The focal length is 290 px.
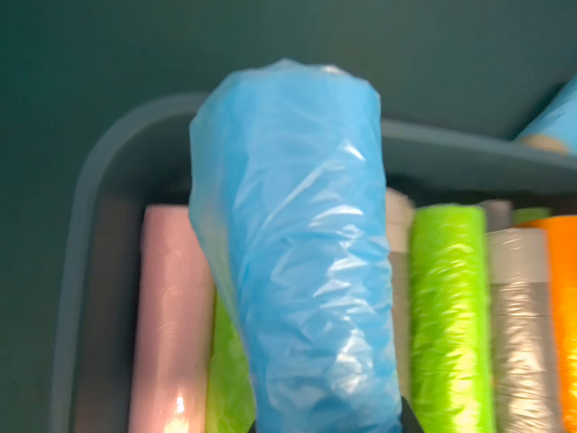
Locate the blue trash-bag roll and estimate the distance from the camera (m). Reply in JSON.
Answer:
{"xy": [307, 251], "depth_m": 0.061}

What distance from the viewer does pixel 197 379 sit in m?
0.153

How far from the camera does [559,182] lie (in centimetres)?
18.2

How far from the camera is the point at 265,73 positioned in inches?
2.75

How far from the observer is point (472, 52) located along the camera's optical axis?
0.838ft

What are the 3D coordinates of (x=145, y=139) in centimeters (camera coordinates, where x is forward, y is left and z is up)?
(14.3, 6.2, 3.1)

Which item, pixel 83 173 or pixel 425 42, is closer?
pixel 83 173

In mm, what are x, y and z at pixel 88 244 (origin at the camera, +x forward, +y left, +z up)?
(131, 79, -11)

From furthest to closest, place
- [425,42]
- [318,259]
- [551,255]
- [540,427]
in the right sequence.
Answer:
[425,42] → [551,255] → [540,427] → [318,259]

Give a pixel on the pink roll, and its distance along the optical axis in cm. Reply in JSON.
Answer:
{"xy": [170, 319], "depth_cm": 15.7}

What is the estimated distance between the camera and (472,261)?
0.137m

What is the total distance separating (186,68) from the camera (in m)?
0.219

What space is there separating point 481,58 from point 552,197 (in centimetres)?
13.7

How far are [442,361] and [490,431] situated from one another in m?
0.042

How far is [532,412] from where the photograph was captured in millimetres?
128

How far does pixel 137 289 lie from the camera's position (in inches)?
6.71

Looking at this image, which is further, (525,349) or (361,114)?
(525,349)

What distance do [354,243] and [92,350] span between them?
5.20 inches

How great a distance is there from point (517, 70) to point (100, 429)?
1.296ft
